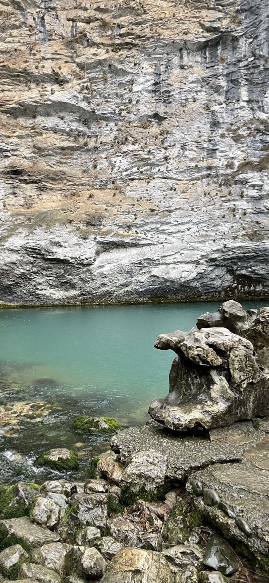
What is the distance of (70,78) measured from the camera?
3847 cm

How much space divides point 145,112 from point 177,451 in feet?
123

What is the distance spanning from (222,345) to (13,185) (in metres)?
32.4

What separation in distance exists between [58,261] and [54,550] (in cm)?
3012

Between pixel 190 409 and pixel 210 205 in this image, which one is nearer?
pixel 190 409

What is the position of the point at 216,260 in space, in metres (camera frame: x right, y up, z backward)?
(7.13, 2.65, -34.00)

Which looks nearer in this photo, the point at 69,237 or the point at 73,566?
the point at 73,566

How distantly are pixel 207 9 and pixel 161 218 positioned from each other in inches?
853

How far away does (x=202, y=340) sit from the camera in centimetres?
739

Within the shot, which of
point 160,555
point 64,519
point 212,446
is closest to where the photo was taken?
point 160,555

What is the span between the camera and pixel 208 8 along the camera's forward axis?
37.9m

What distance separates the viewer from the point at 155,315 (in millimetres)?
27750

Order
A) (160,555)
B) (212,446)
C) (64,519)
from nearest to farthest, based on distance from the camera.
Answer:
(160,555)
(64,519)
(212,446)

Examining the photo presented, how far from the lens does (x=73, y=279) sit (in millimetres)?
33875

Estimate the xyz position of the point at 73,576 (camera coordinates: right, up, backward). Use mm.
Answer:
(-618, -2883, -3961)

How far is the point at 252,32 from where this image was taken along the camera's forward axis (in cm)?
3609

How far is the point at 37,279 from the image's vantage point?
33.5m

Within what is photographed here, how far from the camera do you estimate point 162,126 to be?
37625 millimetres

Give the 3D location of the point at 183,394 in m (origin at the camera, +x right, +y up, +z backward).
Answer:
(0.96, -2.05, -7.77)

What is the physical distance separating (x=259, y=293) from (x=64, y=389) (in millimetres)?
27361

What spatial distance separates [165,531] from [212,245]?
30733 millimetres

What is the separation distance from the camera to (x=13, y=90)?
122 feet

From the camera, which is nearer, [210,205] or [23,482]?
[23,482]
